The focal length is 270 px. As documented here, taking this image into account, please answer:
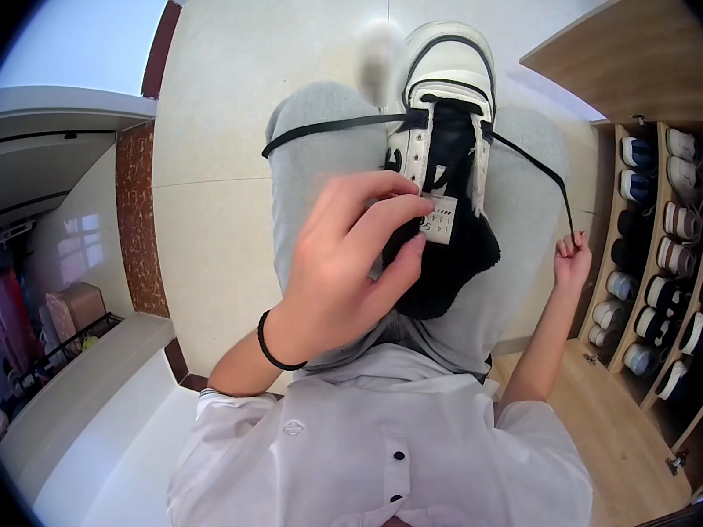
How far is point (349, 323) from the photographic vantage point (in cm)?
17.5

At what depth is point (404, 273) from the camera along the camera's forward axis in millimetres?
173

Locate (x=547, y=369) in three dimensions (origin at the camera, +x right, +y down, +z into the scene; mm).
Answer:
(300, 165, 315)

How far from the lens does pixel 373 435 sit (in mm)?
229

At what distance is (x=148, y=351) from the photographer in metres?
0.824

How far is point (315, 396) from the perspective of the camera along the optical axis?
281 millimetres

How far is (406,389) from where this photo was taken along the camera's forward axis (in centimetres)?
32.0

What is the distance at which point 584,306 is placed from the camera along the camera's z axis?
668 millimetres

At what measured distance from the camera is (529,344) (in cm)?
36.9

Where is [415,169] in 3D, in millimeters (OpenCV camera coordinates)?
(45, -67, 182)

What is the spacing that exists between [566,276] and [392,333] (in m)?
0.318

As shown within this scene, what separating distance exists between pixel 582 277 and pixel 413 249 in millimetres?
398

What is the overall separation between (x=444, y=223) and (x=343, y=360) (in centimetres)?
24.8

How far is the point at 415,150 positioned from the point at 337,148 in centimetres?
5.7

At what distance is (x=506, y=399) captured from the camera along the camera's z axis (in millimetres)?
353

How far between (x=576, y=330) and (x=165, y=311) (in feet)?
5.058

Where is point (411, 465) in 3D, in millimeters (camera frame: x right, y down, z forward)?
(51, 180, 188)

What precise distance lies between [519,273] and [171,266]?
1.052 metres
